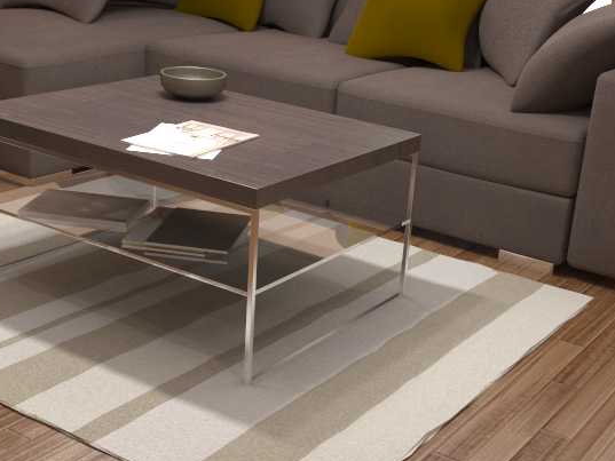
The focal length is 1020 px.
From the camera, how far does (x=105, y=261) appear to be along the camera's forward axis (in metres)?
3.50

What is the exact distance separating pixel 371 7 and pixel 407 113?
2.70 feet

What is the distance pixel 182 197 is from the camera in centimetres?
338

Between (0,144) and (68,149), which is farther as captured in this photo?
(0,144)

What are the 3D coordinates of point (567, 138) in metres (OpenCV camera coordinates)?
(0.90, -0.32, 3.50)

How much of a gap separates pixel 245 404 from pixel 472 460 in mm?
603

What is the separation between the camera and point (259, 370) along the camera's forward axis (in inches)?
111

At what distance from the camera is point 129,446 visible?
240 centimetres

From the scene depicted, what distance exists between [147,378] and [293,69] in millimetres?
1797

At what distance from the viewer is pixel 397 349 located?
9.82 feet

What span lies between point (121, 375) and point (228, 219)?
64 cm

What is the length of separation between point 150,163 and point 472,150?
142 cm

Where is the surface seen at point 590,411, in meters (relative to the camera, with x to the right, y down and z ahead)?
(0.77, 0.49, 2.71)

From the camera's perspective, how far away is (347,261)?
12.0ft

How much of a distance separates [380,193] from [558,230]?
0.74 metres

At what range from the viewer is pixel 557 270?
3.73 m

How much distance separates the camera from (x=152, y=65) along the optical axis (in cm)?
452

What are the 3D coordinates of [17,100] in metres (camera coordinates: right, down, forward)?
(-0.90, -0.40, 3.25)

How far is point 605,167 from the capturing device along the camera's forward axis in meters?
3.45

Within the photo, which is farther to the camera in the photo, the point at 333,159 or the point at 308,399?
the point at 333,159

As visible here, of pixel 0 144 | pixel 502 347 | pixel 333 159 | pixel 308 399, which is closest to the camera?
pixel 308 399

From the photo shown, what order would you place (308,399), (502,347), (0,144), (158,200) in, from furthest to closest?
(0,144) → (158,200) → (502,347) → (308,399)

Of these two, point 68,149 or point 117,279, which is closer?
point 68,149
